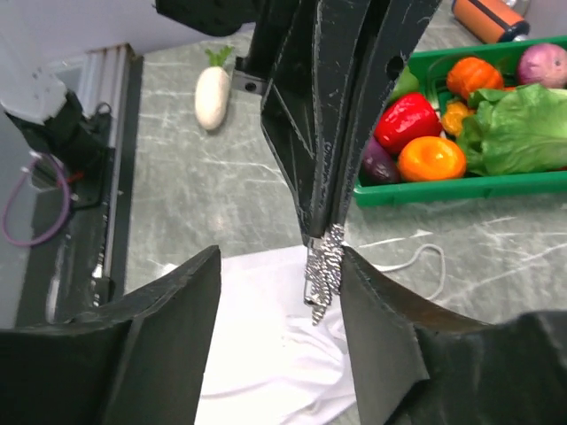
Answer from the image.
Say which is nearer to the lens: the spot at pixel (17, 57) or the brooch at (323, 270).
Pretty sure it's the brooch at (323, 270).
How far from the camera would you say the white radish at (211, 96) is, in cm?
Approximately 57.4 centimetres.
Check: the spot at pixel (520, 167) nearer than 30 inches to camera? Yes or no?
yes
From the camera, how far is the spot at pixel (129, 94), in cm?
I'd say 67.2 centimetres.
